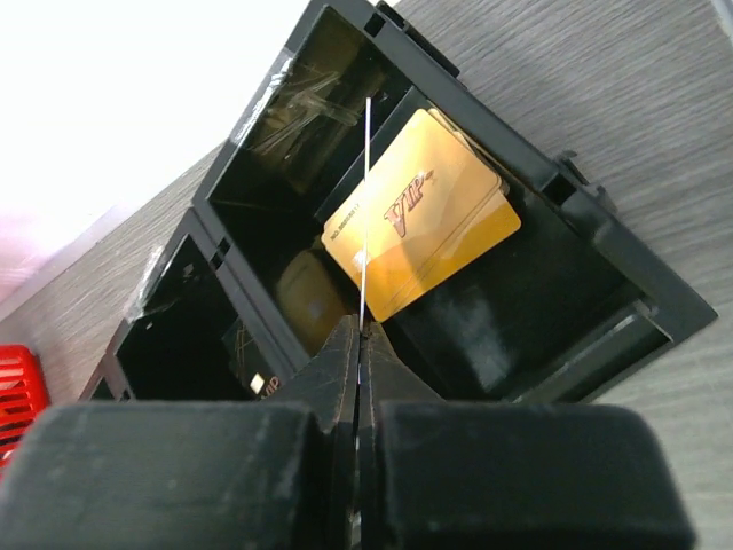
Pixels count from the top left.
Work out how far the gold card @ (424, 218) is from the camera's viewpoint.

205 mm

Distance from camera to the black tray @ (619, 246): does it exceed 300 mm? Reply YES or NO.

NO

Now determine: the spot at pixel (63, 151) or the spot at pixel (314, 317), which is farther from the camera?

the spot at pixel (63, 151)

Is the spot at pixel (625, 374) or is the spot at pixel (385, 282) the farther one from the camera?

the spot at pixel (385, 282)

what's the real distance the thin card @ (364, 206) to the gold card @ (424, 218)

35 mm

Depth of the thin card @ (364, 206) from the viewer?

225 mm

